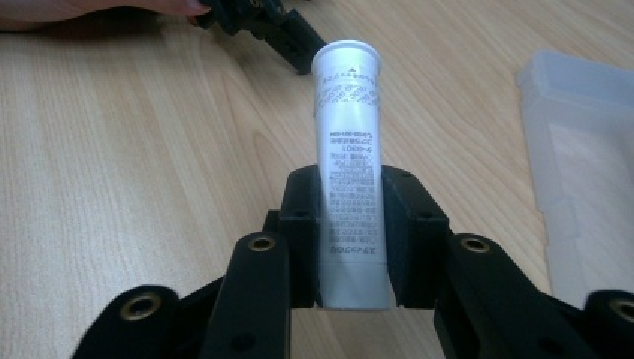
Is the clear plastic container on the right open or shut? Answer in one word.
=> Open
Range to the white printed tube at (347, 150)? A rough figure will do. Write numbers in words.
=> ten centimetres
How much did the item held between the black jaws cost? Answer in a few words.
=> Can't tell from the photo.
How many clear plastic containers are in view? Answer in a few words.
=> Just one.
